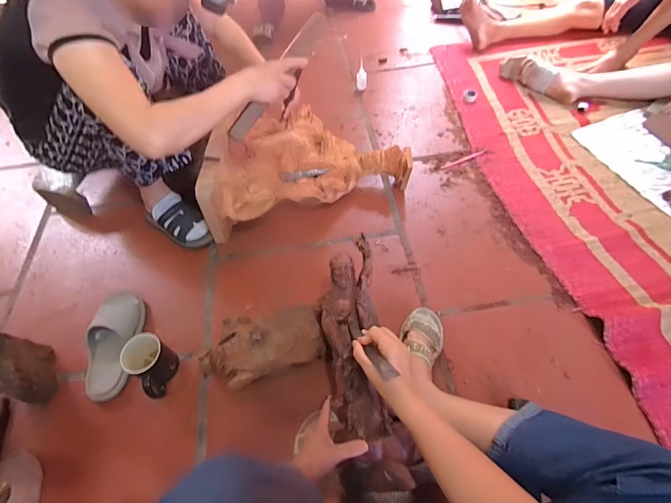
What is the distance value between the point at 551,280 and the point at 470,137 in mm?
526

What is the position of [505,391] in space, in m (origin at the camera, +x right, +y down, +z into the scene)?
(0.342, 0.281, 0.711)

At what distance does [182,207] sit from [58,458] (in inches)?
23.49

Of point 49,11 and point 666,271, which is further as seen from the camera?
point 666,271

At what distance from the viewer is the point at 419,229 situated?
959 millimetres

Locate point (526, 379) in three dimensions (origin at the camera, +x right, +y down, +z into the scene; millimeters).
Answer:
(391, 262, 726)

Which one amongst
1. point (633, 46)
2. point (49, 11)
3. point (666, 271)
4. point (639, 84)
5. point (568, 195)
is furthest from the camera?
point (633, 46)

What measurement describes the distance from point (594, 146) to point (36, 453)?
1614 mm

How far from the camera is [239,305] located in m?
0.848

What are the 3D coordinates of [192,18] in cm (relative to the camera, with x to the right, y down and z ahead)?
(-34.6, -56.2, 84.0)

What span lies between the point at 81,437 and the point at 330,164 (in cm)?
83.4

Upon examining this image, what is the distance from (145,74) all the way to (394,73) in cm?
93.9

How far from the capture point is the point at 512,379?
72.6cm

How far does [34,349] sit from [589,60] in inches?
75.31

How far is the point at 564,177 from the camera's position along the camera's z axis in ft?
3.335

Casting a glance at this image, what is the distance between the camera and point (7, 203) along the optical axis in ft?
3.517

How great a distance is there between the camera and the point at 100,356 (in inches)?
29.58

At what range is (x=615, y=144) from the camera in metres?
1.086

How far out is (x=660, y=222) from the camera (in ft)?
2.897

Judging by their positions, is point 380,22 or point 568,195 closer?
point 568,195

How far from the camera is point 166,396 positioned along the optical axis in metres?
0.738

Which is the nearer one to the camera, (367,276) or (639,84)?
(367,276)

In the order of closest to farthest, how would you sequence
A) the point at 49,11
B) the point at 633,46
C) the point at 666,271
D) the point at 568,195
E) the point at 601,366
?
the point at 49,11 → the point at 601,366 → the point at 666,271 → the point at 568,195 → the point at 633,46
